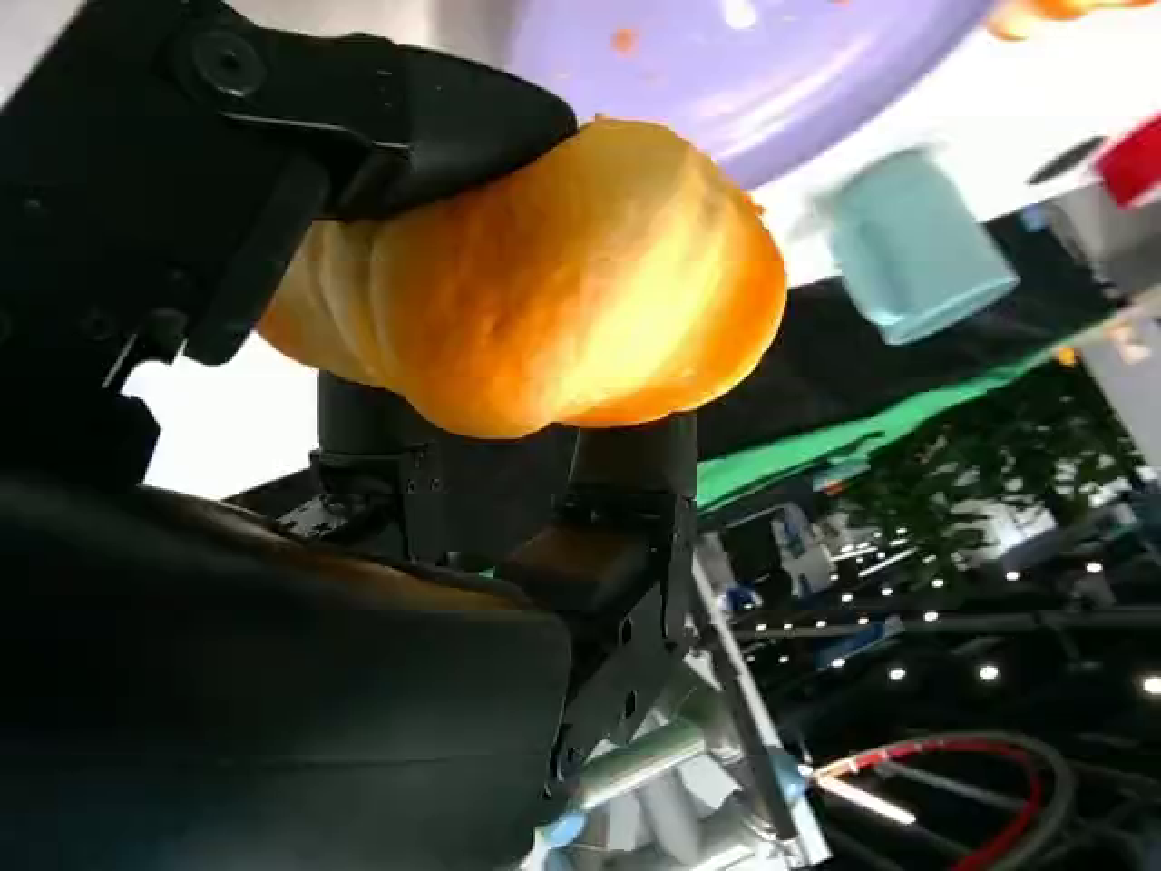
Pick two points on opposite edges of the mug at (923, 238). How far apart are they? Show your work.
Physical span ≈ 8.1 cm
Edges: (844, 286), (969, 211)
Apparent span = √((969 - 844)² + (286 - 211)²) = 146 px
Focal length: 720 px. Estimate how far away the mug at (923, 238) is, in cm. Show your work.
Depth = focal length × physical span / apparent span = 720 × 8.1 / 146 = 39.9 cm
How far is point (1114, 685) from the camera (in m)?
3.784
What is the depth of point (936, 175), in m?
0.412
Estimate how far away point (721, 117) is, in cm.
28.8
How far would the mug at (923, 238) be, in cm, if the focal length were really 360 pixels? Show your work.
Depth = focal length × physical span / apparent span = 360 × 8.1 / 146 = 20.0 cm
